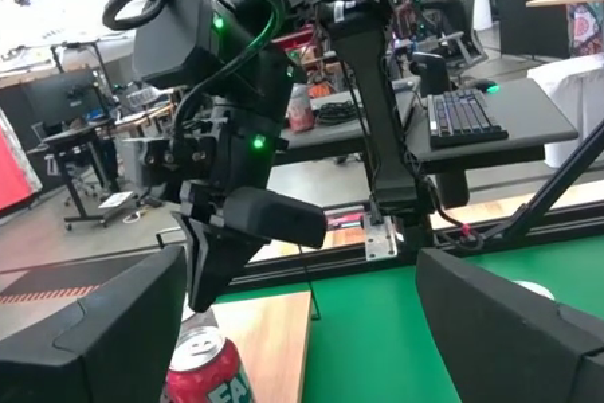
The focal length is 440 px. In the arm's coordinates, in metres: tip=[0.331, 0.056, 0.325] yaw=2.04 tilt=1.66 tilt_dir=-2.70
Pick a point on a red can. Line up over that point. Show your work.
Red can: pixel (207, 378)
Spot straight below the gripper: below the picture
Error right in the picture ≈ -0.105 m
Error up in the picture ≈ 0.191 m
Picture right, in the arm's axes = (cos(yaw), sin(yaw)) = (cos(2.04), sin(2.04)) = (-0.452, 0.892)
Picture up, in the arm's axes = (-sin(yaw), cos(yaw)) = (-0.892, -0.452)
Move = error right × picture right + error up × picture up = -0.105 × (-0.452, 0.892) + 0.191 × (-0.892, -0.452) = (-0.123, -0.180) m
New position = tip + move = (0.331, 0.056) + (-0.123, -0.180) = (0.208, -0.124) m
Distance to move = √((-0.123)² + (-0.180)²) = 0.218 m
Lined up before moving (within 0.02 m)? 0.218 ≥ 0.02, so no
